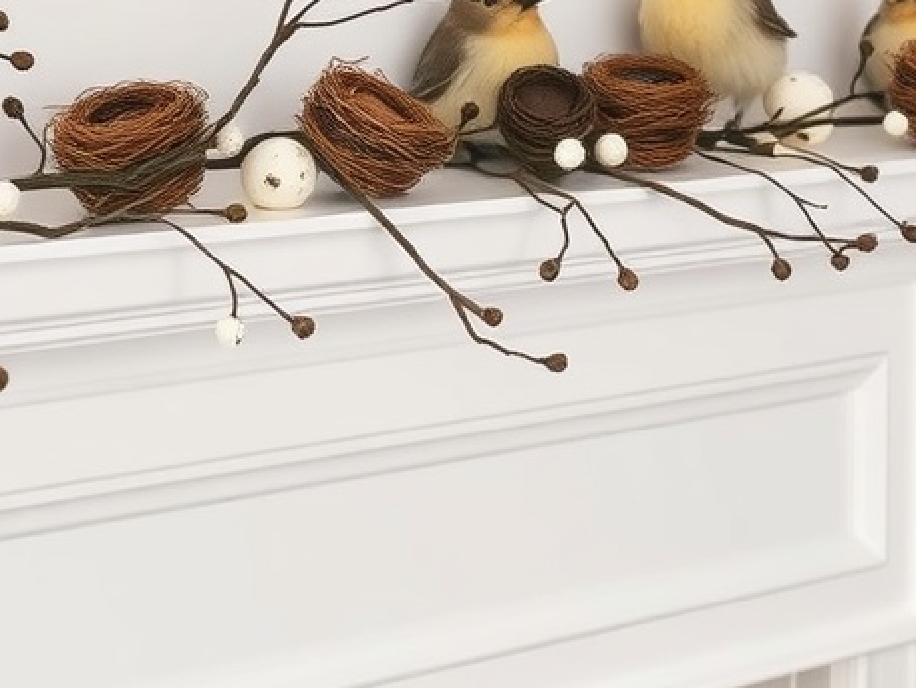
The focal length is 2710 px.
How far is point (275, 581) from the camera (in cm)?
124.1
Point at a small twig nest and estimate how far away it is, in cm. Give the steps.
Pixel: (132, 146)
Edges: (56, 158), (205, 134)
Apparent span = sqrt((205 - 56)**2 + (158 - 134)**2) = 151 px
True span ~ 6.4 cm
Distance from the camera = focal length * true span / apparent span = 2710 * 6.4 / 151 = 114.9 cm
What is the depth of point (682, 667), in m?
1.351
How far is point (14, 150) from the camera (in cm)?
123.4
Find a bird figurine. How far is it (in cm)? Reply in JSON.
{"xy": [714, 14], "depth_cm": 135.2}
